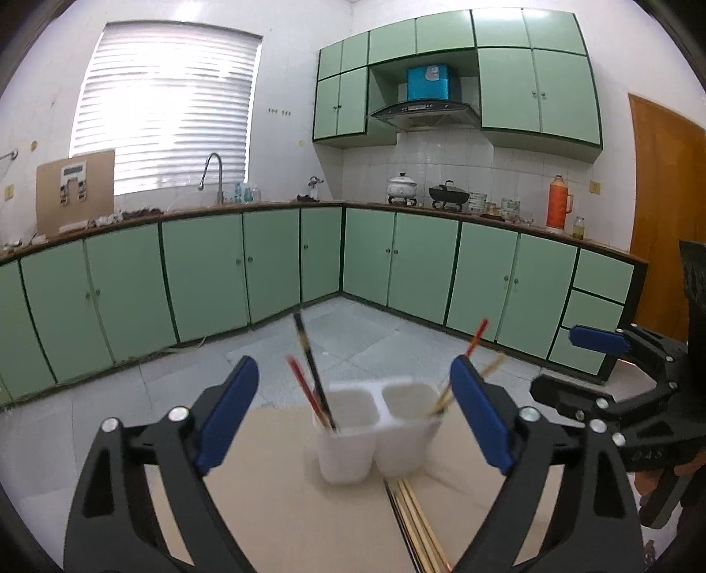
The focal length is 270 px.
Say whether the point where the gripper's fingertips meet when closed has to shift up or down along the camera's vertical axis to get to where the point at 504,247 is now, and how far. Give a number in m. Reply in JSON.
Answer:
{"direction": "up", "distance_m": 0.277}

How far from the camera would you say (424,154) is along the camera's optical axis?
81.58 inches

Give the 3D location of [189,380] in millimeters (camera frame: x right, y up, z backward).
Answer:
(-818, -450, -1109)

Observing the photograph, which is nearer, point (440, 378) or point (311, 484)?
point (311, 484)

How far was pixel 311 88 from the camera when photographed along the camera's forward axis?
204.7cm

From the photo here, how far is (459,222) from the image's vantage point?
4.954ft

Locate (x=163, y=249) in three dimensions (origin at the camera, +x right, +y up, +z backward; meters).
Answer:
(-0.980, 0.205, -1.125)

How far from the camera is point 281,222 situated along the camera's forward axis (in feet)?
5.438

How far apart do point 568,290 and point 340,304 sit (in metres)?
1.646

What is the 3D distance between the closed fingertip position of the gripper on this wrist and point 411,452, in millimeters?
235

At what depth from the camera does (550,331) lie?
1.262 m

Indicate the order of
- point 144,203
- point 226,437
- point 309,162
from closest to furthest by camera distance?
point 226,437
point 144,203
point 309,162

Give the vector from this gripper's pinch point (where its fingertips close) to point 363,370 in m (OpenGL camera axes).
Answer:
(0.046, -0.380, -1.215)

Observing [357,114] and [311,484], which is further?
[357,114]

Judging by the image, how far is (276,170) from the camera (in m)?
2.096

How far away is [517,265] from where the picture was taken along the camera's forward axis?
52.27 inches

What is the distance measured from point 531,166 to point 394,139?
1.225 m

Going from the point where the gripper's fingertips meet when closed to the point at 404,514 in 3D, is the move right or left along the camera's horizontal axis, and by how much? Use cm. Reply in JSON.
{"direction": "right", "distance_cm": 6.0}

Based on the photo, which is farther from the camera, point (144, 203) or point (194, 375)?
point (144, 203)

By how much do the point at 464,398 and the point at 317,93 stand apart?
277.8 cm

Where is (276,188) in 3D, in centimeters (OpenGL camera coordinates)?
(-67.2, 87.0, -215.0)

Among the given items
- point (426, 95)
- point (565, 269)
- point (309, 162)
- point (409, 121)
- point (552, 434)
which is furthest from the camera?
point (309, 162)

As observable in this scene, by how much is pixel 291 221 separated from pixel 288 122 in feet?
3.545

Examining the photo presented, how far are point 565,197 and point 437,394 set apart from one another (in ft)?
5.121

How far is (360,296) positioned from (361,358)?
800 mm

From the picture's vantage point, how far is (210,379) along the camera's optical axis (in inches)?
45.24

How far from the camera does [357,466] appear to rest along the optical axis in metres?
0.277
